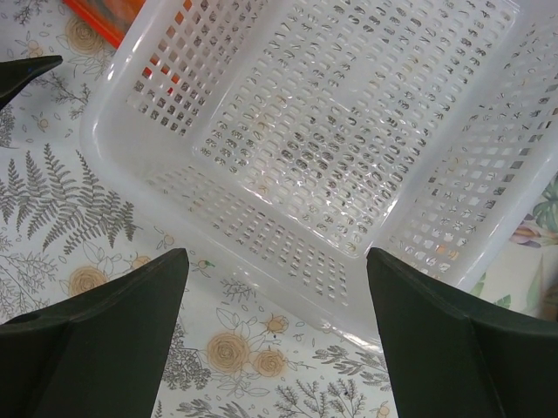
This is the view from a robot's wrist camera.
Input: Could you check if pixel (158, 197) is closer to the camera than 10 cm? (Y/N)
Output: N.
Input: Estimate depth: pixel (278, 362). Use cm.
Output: Around 32.6 cm.
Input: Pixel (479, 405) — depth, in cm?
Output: Around 6.8 cm.
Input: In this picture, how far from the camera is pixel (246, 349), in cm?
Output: Around 32.6 cm.
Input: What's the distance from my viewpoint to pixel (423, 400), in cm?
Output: Around 9.1 cm.
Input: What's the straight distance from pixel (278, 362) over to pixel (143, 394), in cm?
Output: Around 24.4 cm.
